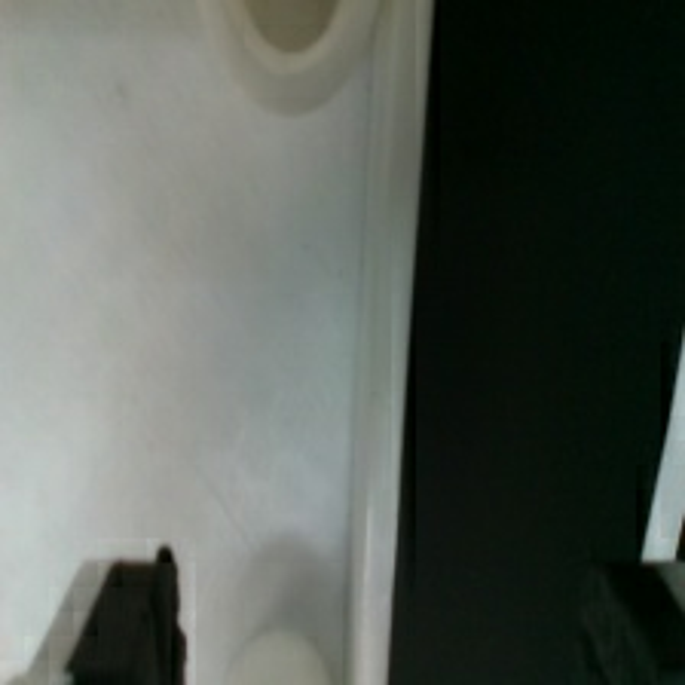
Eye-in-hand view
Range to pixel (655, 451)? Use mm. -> 146 millimeters
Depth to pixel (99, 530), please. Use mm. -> 134 millimeters
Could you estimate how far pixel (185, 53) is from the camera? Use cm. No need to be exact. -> 11 centimeters
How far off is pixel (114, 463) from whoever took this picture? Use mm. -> 131 millimeters
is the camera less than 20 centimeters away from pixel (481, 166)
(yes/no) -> Yes
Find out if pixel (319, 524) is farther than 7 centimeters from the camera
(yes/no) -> Yes
